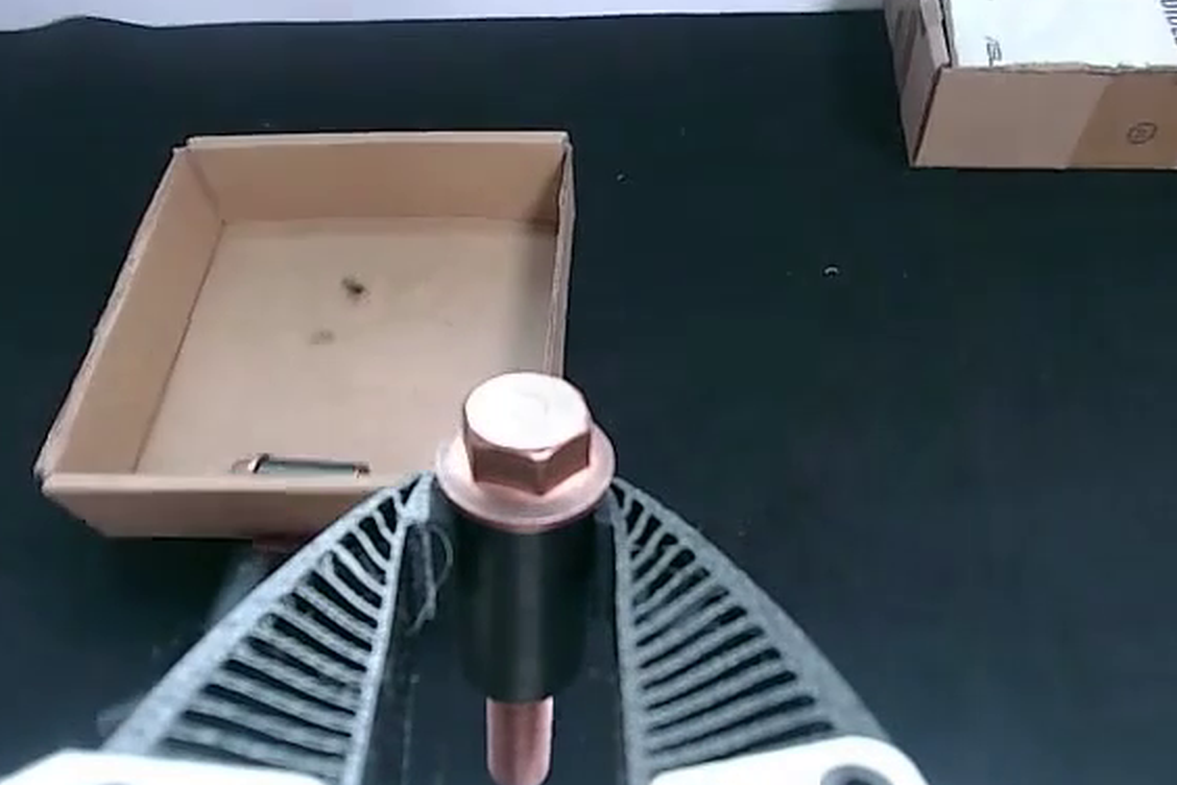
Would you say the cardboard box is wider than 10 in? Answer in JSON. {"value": false}
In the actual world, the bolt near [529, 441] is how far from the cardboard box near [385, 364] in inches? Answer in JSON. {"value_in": 10}
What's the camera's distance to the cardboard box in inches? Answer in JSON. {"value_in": 14}
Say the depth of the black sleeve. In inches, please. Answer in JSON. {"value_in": 5}
